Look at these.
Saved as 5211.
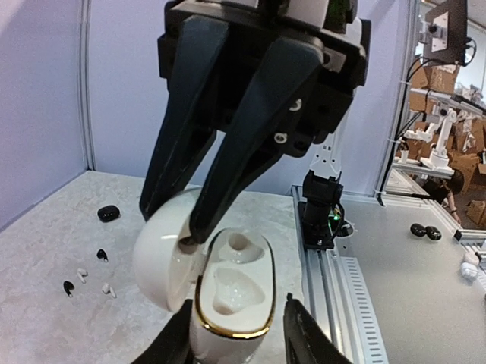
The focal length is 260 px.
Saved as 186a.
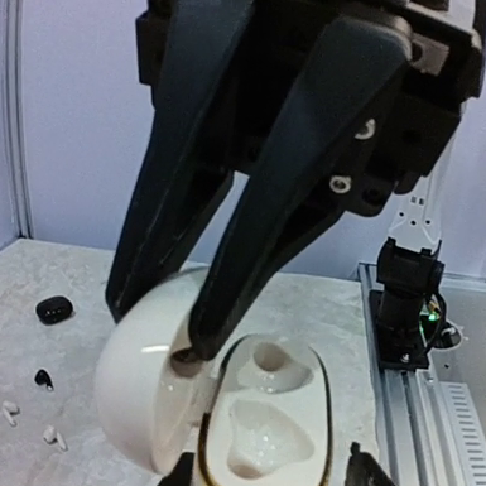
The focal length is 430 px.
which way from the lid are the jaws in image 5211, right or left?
Right

